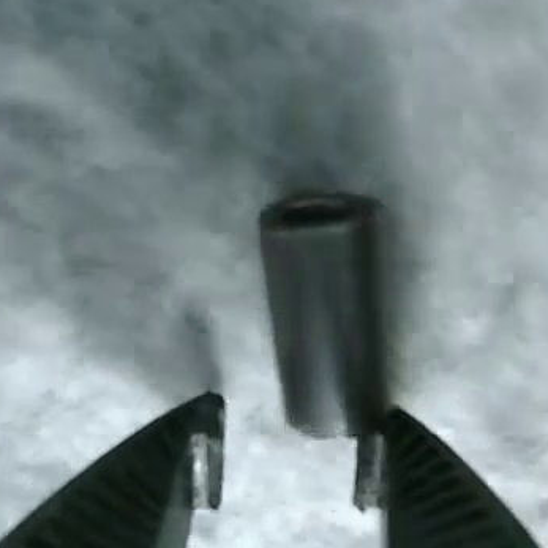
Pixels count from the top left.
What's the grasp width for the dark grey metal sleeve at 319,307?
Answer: 16 millimeters.
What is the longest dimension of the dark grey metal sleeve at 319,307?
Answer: 39 millimeters.
